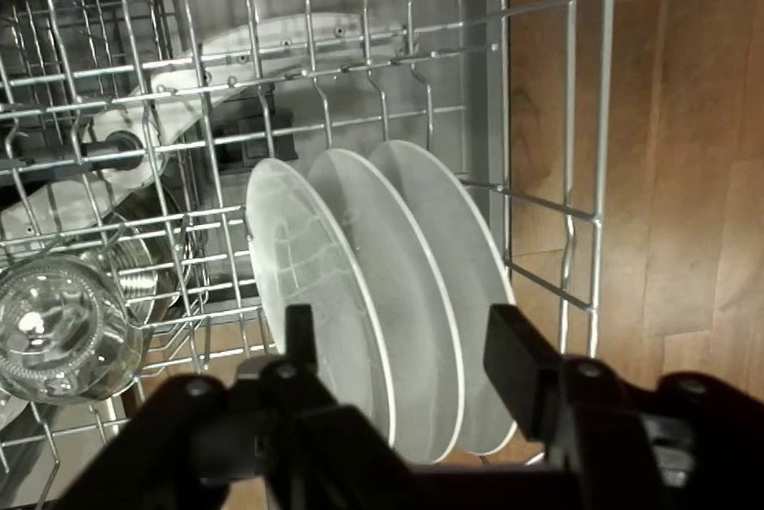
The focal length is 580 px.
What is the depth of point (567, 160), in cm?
32.9
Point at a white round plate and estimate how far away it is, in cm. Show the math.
Pixel: (368, 207)
Edge pixels: (350, 152), (447, 453)
Size in pixels = √((447 - 350)² + (453 - 152)²) = 316 px
True size ≈ 16.8 cm
Depth = focal length · true size / size in pixels = 580 · 16.8 / 316 = 30.8 cm
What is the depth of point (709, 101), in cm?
105.0
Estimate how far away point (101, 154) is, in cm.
38.4
